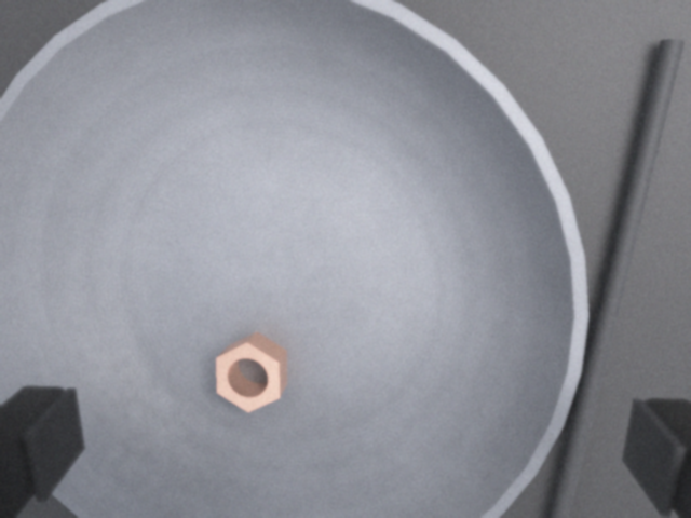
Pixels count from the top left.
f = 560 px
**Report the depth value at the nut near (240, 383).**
173 mm

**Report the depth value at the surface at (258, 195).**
165 mm

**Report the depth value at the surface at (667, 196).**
153 mm

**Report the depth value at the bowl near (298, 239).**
166 mm

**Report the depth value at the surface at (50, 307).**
165 mm

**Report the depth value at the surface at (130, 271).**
173 mm

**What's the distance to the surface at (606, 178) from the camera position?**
154 mm

